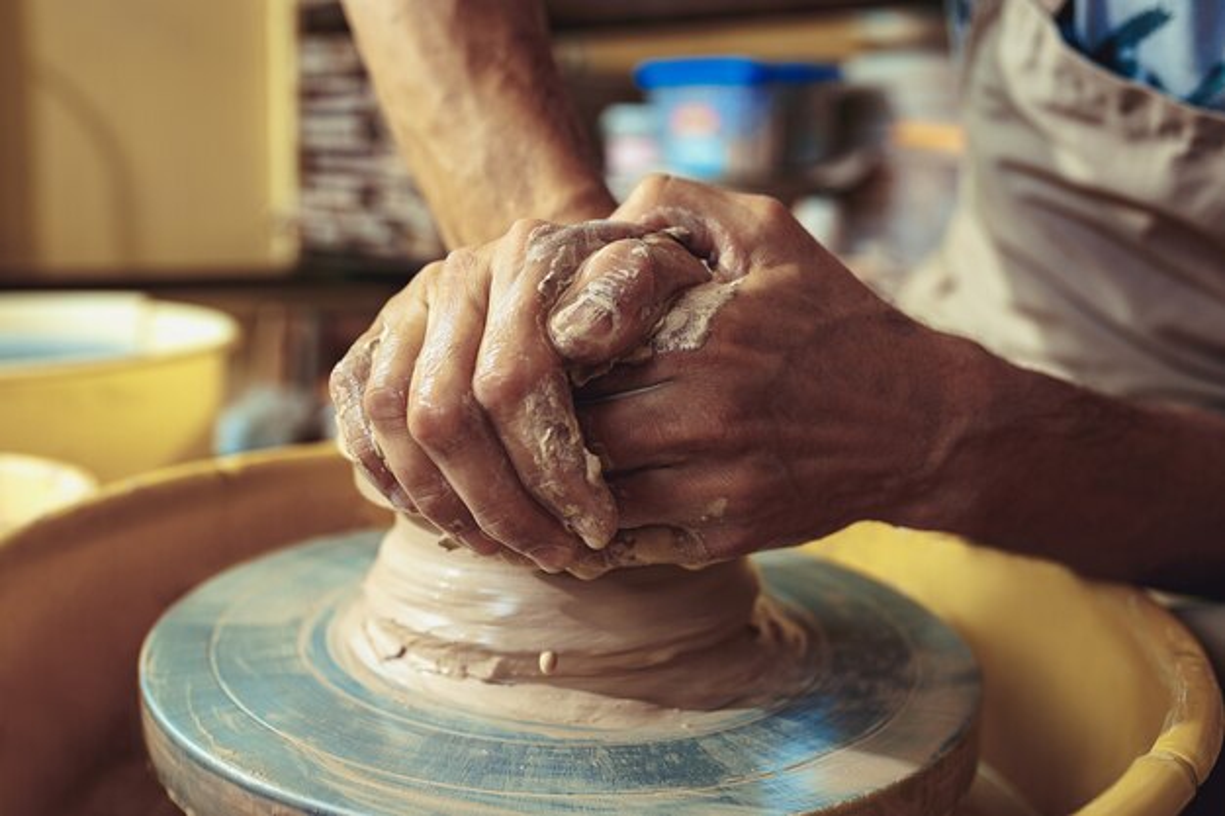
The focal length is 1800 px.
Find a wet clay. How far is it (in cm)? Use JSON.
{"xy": [572, 638], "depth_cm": 64.9}
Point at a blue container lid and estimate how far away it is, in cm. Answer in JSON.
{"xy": [701, 71], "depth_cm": 166.9}
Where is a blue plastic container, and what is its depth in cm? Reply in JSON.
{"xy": [738, 114], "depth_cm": 166.7}
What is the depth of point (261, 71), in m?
2.401
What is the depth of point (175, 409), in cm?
105.8
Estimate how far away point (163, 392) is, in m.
1.038
